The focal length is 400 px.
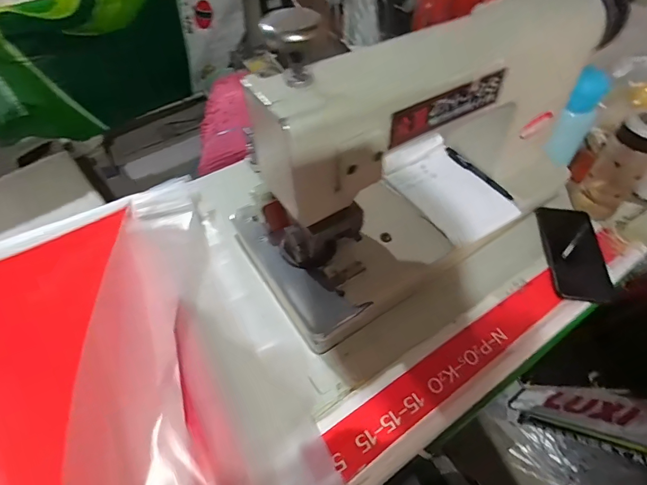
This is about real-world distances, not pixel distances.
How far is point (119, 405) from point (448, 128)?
562 millimetres

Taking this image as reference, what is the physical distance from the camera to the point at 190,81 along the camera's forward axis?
1.576 metres

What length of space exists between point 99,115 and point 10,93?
0.322 metres

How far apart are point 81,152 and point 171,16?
64.3 centimetres

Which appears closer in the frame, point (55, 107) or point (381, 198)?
point (381, 198)

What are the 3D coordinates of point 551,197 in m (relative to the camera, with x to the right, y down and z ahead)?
(0.374, -0.074, 0.632)

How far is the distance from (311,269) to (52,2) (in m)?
1.233

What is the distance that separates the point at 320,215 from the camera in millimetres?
447

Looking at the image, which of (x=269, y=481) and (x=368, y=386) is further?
(x=368, y=386)

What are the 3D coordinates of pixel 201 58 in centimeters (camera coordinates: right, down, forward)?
(-46.5, -70.6, 153.3)

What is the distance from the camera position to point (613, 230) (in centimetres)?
59.1

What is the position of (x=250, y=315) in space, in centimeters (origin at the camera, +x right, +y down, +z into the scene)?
(-9.6, 9.6, 53.9)

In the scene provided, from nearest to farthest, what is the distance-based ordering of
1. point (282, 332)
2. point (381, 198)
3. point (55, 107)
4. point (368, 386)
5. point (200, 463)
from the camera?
point (200, 463) < point (368, 386) < point (282, 332) < point (381, 198) < point (55, 107)

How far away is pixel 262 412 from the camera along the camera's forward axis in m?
0.456

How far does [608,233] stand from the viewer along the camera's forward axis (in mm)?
590

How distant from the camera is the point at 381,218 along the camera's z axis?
1.921 feet

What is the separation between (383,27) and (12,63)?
1.163 m

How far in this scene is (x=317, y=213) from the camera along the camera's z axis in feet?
1.432

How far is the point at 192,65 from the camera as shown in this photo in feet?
5.027

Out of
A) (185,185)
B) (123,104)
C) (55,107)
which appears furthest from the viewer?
(123,104)

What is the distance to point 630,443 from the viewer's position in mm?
769

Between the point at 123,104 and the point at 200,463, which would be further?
the point at 123,104

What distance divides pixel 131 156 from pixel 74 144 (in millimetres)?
197
